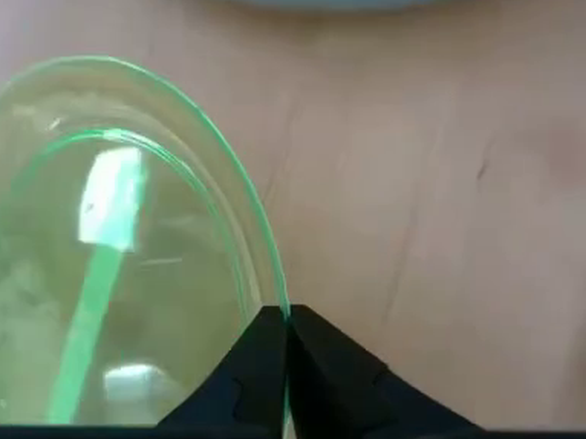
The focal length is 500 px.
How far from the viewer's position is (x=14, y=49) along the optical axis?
18.6cm

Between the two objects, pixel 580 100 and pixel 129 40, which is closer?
pixel 580 100

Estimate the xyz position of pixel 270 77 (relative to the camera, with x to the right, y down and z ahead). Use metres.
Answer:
(-0.008, -0.047, 0.168)

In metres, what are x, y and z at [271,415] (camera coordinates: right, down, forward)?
(-0.003, 0.024, 0.060)

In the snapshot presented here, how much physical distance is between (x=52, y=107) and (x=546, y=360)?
0.180 metres

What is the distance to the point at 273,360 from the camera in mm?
76

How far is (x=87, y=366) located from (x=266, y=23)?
0.132 metres

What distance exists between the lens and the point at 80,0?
0.604 ft

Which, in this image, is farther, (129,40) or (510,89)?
(129,40)

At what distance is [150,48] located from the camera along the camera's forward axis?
0.578ft

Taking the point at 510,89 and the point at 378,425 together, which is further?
the point at 510,89

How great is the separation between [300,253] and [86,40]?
115 mm

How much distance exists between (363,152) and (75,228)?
0.102m

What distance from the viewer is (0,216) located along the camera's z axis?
17.4cm

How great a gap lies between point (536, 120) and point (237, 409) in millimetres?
132

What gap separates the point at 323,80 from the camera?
165 mm

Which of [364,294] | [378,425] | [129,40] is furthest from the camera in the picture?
[129,40]

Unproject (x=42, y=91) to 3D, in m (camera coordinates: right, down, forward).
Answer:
(-0.093, -0.048, 0.175)

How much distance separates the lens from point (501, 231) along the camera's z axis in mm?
151

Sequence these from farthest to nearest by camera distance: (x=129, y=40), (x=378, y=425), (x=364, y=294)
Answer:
(x=129, y=40) > (x=364, y=294) > (x=378, y=425)

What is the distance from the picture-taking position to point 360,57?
0.164 meters

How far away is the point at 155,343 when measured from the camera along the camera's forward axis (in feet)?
0.517
